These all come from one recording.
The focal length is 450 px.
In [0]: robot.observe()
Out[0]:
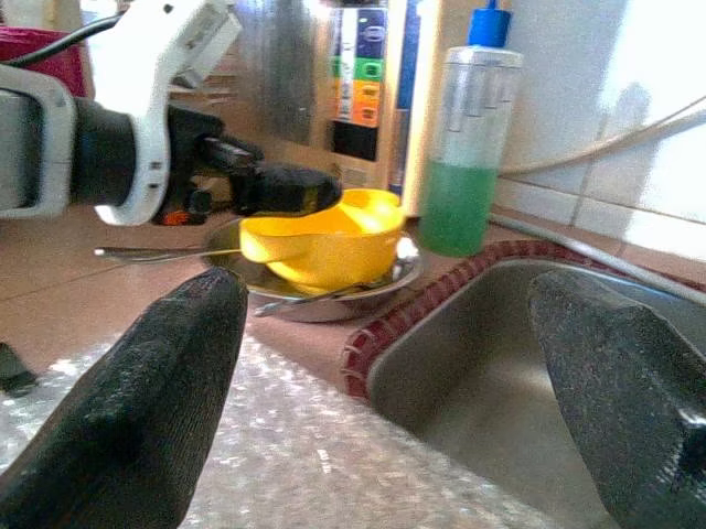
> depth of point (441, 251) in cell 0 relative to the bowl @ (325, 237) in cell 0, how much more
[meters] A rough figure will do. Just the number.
0.13
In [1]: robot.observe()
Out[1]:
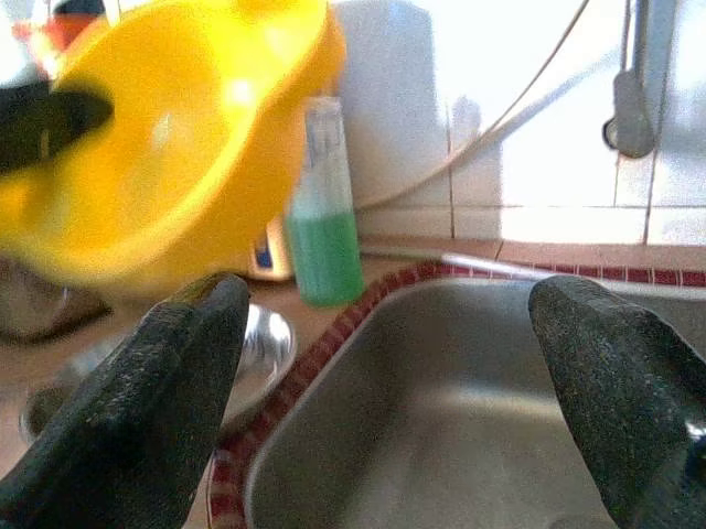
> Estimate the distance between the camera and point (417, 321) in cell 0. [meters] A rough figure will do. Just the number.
0.32
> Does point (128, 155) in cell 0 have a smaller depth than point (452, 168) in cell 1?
Yep
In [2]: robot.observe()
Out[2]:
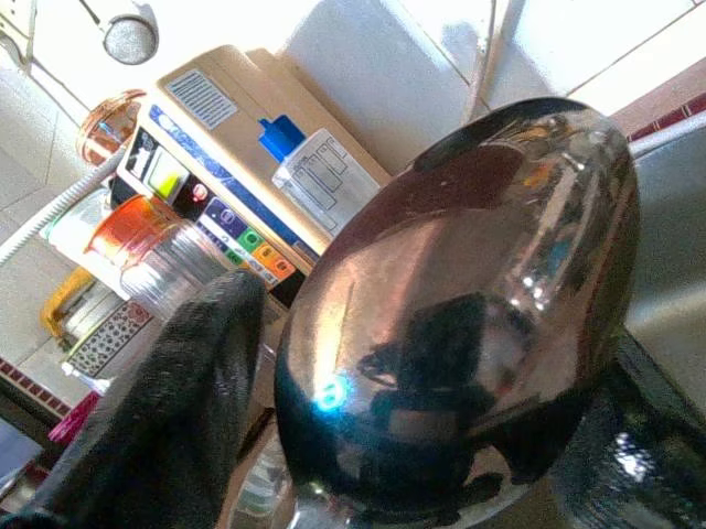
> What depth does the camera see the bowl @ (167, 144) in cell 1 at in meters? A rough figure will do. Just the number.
0.21
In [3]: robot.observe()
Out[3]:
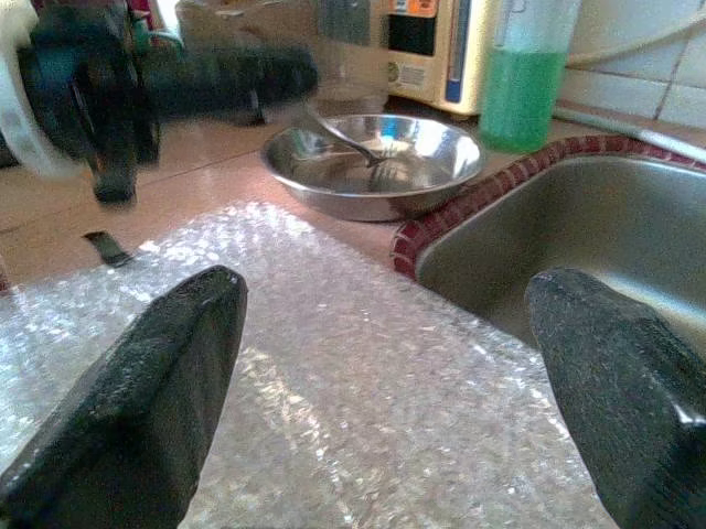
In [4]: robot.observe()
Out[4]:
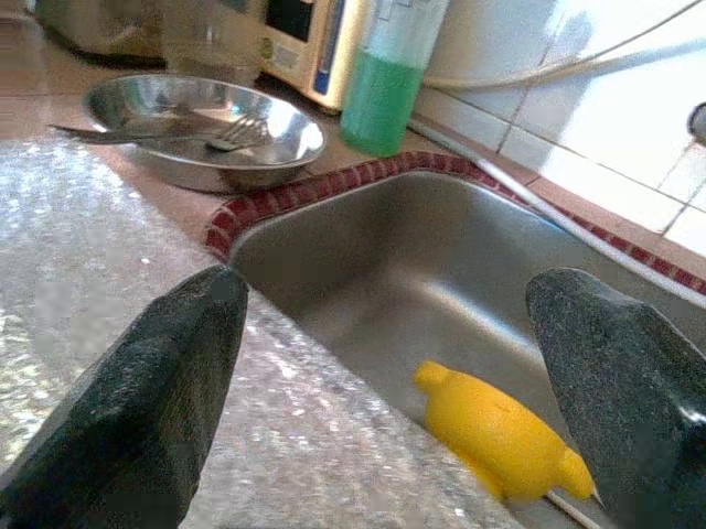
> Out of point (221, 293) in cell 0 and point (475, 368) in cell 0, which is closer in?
point (221, 293) in cell 0
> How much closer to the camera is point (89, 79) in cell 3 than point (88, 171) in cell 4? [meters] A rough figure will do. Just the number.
0.08
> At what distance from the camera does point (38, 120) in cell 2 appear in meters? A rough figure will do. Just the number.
0.75
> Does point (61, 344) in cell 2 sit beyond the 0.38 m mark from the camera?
Yep
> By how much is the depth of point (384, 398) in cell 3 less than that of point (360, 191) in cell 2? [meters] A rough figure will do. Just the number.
0.18
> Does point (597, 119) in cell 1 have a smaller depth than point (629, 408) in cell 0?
Nope
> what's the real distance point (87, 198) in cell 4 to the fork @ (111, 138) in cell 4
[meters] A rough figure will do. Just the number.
0.06
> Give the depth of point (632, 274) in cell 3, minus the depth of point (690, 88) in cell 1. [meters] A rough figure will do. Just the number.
0.06
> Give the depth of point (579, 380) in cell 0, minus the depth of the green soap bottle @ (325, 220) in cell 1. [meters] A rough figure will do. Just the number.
-0.29
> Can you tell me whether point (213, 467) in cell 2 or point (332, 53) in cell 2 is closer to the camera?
point (213, 467) in cell 2
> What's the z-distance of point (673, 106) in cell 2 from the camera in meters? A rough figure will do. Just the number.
0.32
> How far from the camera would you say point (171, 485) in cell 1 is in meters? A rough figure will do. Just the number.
0.06
